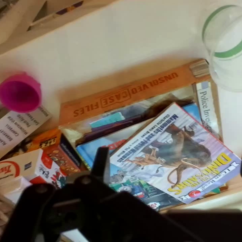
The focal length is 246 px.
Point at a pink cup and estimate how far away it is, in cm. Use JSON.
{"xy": [19, 92], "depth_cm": 38.4}
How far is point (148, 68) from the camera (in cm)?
38.8
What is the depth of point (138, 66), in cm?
38.3
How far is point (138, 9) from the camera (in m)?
0.33
